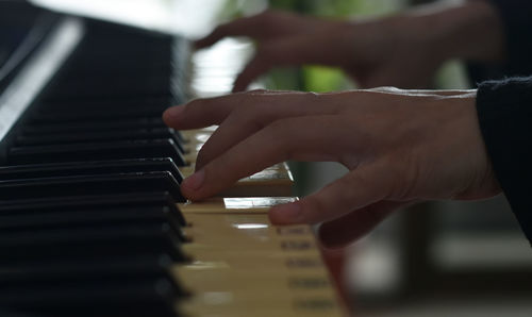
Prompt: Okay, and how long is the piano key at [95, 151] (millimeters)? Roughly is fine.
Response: 90

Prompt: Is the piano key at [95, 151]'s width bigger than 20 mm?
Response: nope

